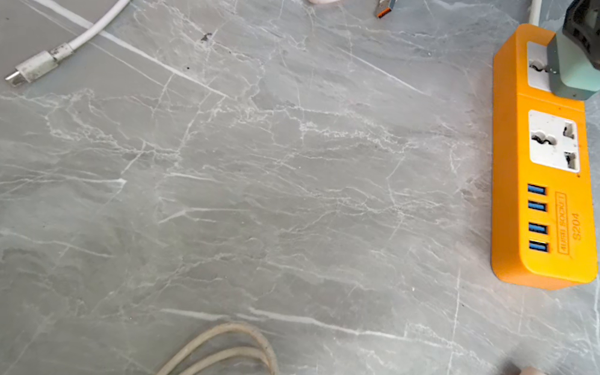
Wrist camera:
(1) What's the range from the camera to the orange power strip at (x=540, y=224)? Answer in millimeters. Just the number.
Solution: 204
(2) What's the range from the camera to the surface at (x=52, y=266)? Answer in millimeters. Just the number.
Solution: 219
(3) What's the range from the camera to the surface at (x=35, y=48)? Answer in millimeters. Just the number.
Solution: 254
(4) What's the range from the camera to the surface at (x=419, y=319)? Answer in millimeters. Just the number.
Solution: 216
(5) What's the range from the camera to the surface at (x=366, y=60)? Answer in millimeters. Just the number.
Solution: 264
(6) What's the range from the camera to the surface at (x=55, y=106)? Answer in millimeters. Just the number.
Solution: 244
